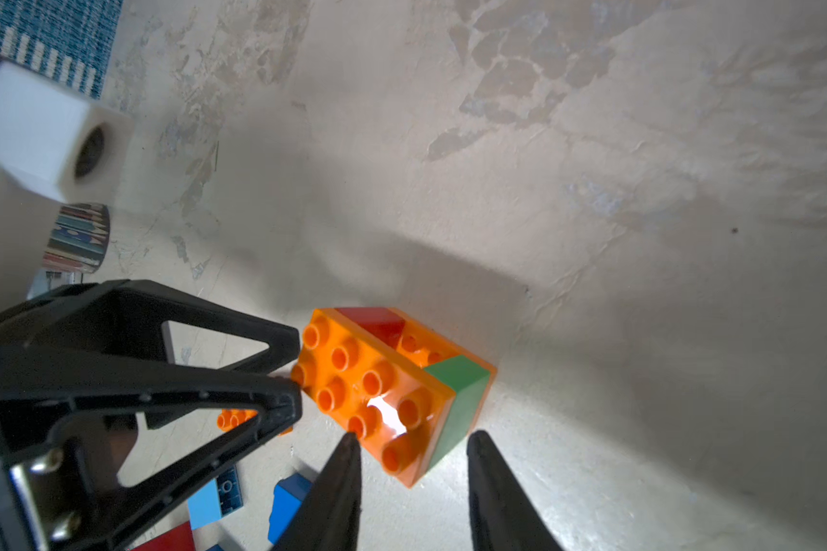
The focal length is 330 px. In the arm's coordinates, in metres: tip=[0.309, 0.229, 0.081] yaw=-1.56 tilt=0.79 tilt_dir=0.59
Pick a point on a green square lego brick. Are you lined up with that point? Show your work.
Green square lego brick: pixel (472, 384)
Where the gripper would land if lowered straight down: (445, 435)
Error right in the image ≈ 0.003 m
Error up in the image ≈ 0.014 m
Image right, in the arm's axes = (cos(yaw), sin(yaw)) = (cos(-1.56), sin(-1.56)) = (0.011, -1.000)
Image up, in the arm's axes = (-sin(yaw), cos(yaw)) = (1.000, 0.011)
Move = error right × image right + error up × image up = 0.003 × (0.011, -1.000) + 0.014 × (1.000, 0.011) = (0.014, -0.003) m
Target = tip + move = (0.309, 0.229) + (0.014, -0.003) = (0.323, 0.226) m
Distance to move = √(0.014² + (-0.003)²) = 0.014 m
Lined up (within 0.02 m)? 0.014 < 0.02, so yes
